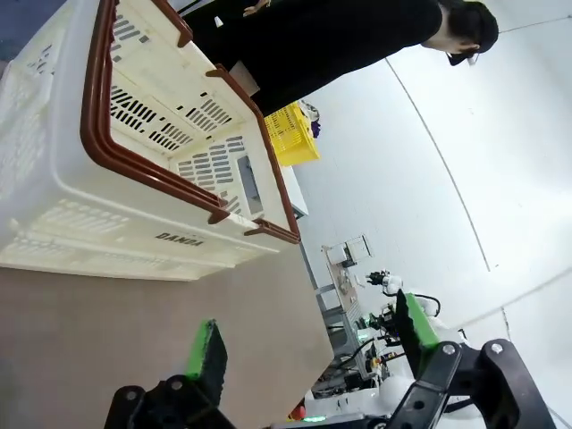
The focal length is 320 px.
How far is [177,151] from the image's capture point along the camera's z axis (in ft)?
1.716

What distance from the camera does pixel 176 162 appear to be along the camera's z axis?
21.56 inches
